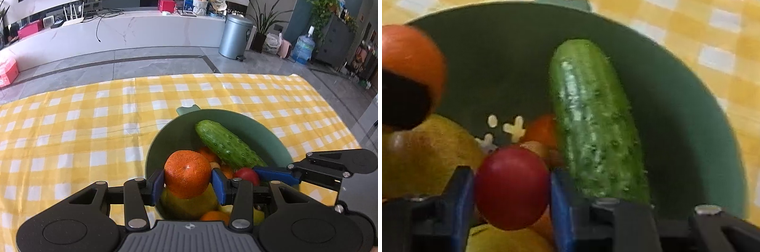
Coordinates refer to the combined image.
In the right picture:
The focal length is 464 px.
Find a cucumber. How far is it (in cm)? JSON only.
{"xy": [597, 120], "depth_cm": 20.2}
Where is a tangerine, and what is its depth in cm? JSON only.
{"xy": [406, 55], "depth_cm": 17.1}
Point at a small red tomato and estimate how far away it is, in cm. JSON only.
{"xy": [511, 187], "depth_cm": 12.8}
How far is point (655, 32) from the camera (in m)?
0.37
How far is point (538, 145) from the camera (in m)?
0.23
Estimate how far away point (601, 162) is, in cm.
18.8
